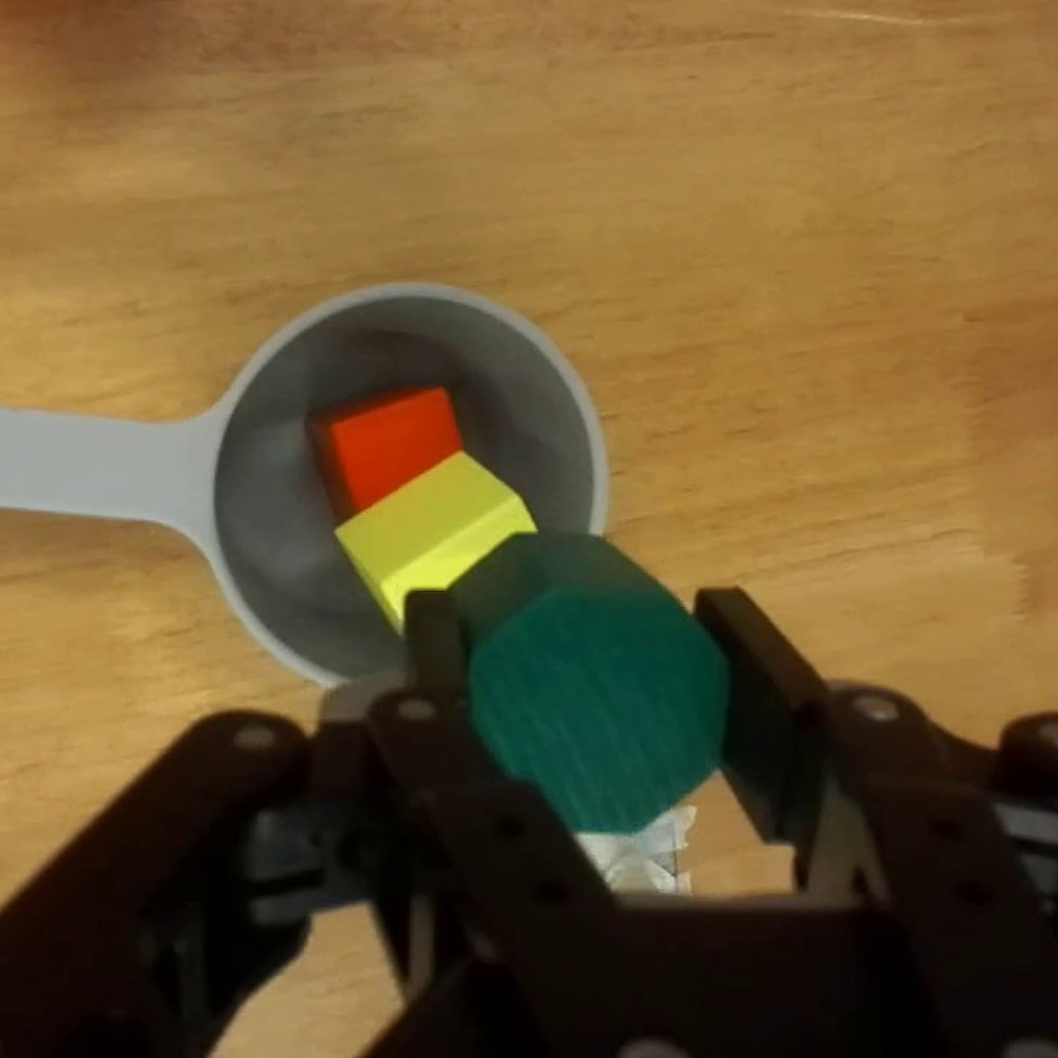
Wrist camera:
**The orange-red block seen at x=394, y=444 stays where it is. Does the green block seen at x=595, y=720 need to move up or down in the image to get there?**
up

**The orange-red block seen at x=394, y=444 is the target. Does the green block seen at x=595, y=720 need to go farther from the camera or closer to it to reach it? Answer with one word.**
farther

**Taking the orange-red block seen at x=394, y=444 as the fixed target, in which direction, right or left, must the green block seen at x=595, y=720 travel within the frame?**
left

**Hey, can you tell me if the orange-red block seen at x=394, y=444 is narrower than 3 cm?**
yes

**which way does the green block seen at x=595, y=720 move in the image to get to the yellow block seen at x=438, y=528, up or down?**
up

